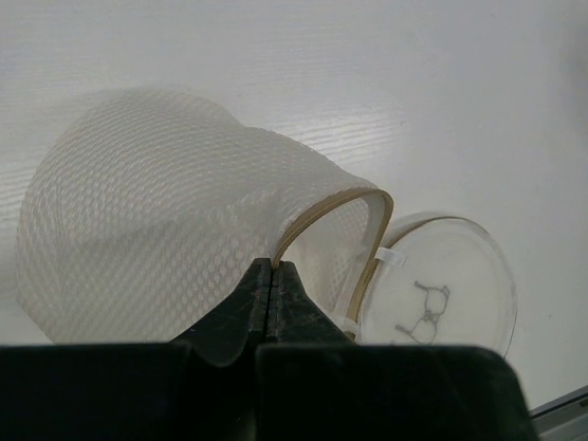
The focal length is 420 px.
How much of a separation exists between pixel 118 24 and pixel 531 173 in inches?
13.73

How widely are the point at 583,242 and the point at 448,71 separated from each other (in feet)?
0.688

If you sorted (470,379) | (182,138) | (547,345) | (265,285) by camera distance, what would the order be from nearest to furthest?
1. (470,379)
2. (265,285)
3. (182,138)
4. (547,345)

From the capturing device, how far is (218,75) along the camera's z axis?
280 millimetres

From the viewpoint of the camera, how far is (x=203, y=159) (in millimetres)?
247

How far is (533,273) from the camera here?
369 mm

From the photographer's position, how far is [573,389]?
1.275 ft

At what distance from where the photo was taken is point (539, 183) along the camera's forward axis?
0.369 meters

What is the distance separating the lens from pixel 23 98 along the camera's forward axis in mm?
244

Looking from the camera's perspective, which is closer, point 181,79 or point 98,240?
point 98,240

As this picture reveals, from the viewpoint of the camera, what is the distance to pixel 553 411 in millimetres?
381

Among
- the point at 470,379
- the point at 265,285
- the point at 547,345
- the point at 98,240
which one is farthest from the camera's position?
the point at 547,345

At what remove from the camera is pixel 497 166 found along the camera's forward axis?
354 millimetres

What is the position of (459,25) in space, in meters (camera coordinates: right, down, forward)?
(0.136, -0.160, 0.339)

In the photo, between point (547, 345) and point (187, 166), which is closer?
point (187, 166)

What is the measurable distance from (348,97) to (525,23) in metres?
0.187

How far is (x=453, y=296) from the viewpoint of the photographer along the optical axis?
0.343 m

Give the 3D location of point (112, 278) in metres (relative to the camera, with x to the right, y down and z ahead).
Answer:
(-0.102, 0.033, 0.231)

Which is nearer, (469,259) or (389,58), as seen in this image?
(389,58)

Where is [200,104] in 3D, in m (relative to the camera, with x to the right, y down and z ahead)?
(-0.062, -0.078, 0.275)

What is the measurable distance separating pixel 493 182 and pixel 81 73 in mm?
323
